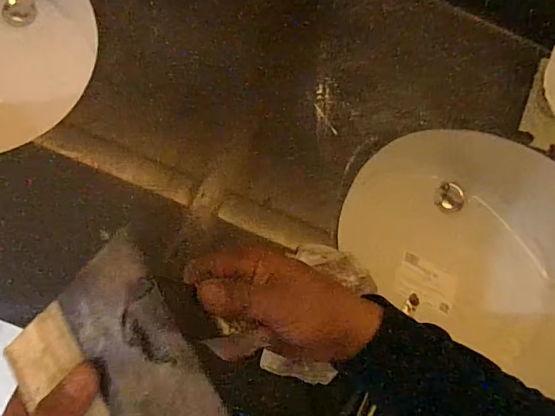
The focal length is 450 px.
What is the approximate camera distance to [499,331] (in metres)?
0.737

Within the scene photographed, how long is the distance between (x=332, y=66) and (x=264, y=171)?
160 millimetres

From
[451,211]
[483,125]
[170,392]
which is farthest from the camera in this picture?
[451,211]

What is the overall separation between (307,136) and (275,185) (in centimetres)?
7.5

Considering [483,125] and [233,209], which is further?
[483,125]

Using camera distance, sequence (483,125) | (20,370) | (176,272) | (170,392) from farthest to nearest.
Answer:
(483,125)
(176,272)
(20,370)
(170,392)

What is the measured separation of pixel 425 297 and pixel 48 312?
0.635m

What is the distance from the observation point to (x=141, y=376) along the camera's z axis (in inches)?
8.51

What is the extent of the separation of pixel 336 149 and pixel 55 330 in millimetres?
416

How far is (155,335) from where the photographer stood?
0.710ft

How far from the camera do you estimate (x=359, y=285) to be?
535 mm

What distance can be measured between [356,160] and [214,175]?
0.183 metres

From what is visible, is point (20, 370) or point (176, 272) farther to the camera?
point (176, 272)

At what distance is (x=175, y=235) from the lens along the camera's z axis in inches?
21.06

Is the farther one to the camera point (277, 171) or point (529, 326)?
point (529, 326)

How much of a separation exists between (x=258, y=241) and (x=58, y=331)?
0.326 metres

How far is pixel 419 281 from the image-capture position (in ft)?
2.476

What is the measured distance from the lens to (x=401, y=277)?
29.86 inches

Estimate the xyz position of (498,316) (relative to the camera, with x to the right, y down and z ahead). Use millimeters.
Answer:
(351, 173, 742)

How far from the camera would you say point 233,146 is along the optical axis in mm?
558

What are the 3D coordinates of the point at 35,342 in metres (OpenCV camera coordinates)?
(-0.132, 0.073, 0.232)

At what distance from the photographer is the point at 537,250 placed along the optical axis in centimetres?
76.5

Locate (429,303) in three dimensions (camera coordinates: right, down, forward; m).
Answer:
(0.245, 0.155, 0.744)
